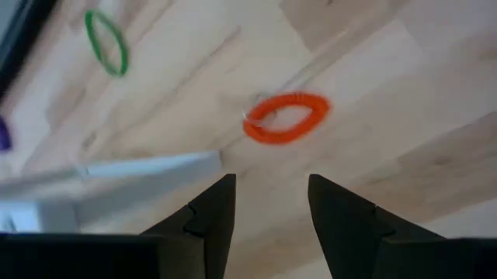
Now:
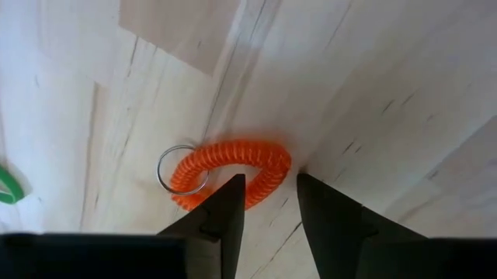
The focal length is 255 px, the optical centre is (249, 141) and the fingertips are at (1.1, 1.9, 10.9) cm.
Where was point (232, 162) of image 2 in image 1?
[295, 104]
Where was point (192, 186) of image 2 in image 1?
[259, 116]
